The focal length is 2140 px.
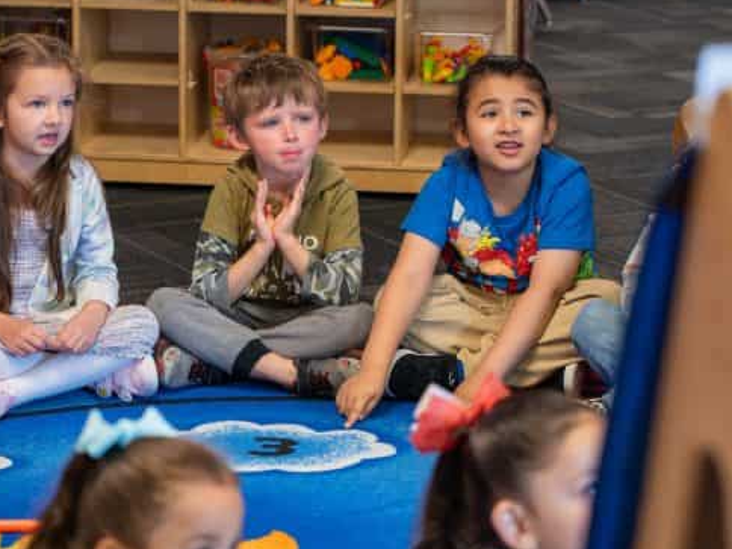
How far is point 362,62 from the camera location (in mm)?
5462

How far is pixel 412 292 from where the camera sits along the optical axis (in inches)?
156

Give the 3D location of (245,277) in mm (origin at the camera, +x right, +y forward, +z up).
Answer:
(-227, 4050, -6)

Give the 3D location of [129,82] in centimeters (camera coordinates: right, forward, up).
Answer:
(-60, 546, 49)

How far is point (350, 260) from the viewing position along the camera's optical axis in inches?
162

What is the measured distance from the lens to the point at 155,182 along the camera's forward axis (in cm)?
560

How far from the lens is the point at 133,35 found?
571cm

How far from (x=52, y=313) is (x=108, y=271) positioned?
132mm

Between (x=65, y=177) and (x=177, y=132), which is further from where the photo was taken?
(x=177, y=132)

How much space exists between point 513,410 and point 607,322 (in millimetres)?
1783

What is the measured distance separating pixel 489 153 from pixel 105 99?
2.08 meters

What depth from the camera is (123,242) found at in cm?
501

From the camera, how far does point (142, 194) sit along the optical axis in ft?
18.1

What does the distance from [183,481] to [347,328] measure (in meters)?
2.17

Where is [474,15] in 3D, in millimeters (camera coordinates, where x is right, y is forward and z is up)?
(275, 5517, 660)

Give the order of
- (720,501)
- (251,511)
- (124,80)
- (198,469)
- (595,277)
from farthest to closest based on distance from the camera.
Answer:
(124,80)
(595,277)
(251,511)
(198,469)
(720,501)

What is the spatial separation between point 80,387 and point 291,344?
0.41 meters

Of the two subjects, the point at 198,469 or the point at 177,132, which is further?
the point at 177,132

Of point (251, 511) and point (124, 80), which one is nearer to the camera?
point (251, 511)

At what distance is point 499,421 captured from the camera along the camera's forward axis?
6.77ft

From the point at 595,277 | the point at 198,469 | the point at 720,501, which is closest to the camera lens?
the point at 720,501

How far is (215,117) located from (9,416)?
1859 millimetres

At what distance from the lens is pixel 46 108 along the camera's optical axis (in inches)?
151
